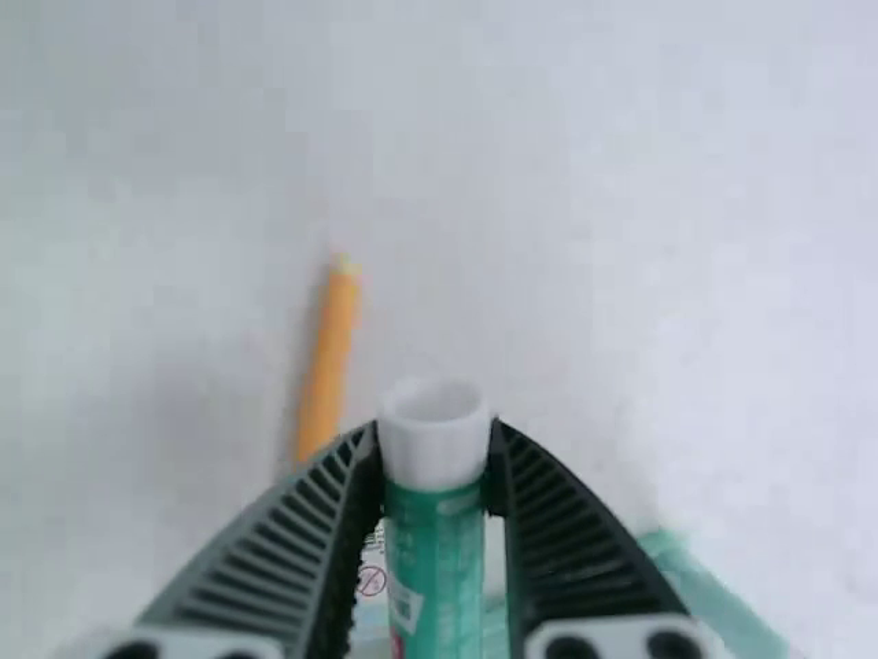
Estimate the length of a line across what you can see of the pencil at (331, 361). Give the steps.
Actual size: about 1.2 cm
Opposite edges: (309, 357), (346, 364)
Size in the image = sqrt((346 - 309)^2 + (364 - 357)^2) = 38 px
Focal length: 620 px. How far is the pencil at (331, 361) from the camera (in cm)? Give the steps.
Distance = focal length * actual size / size in the image = 620 * 1.2 / 38 = 19.6 cm
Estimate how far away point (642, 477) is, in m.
0.217
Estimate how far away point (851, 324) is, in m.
0.208
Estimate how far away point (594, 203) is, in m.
0.188
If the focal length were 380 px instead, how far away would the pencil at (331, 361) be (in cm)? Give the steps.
Distance = focal length * actual size / size in the image = 380 * 1.2 / 38 = 12.0 cm
